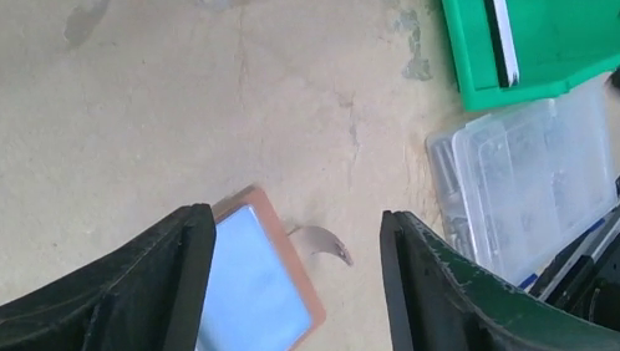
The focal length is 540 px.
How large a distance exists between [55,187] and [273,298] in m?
0.14

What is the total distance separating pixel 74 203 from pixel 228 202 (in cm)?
8.7

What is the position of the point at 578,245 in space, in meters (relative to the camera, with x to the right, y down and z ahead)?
(0.278, 0.072, 0.556)

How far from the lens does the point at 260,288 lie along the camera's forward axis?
0.33 metres

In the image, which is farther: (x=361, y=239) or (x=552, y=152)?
(x=552, y=152)

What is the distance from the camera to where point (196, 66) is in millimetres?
312

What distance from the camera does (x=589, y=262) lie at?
1.851 ft

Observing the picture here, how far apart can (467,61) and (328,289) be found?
0.20 metres

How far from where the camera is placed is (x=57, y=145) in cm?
27.3

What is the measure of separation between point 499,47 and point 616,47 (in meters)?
0.11

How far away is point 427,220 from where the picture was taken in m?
0.43

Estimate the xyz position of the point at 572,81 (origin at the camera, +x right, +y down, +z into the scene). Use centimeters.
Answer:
(19.1, -6.8, 38.0)

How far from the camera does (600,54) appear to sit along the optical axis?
1.372 ft

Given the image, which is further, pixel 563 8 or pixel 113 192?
pixel 563 8

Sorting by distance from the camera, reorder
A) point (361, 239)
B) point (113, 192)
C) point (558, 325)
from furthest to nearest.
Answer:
1. point (361, 239)
2. point (113, 192)
3. point (558, 325)

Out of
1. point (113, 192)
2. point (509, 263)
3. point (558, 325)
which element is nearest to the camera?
point (558, 325)

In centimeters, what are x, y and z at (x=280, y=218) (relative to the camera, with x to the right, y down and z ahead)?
(-1.9, 2.7, 35.3)

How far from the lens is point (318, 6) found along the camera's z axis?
0.36 metres

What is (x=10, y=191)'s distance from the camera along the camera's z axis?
263mm

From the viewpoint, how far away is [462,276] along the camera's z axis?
3.73 inches

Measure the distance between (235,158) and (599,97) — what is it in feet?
1.19

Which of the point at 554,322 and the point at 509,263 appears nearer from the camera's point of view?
the point at 554,322
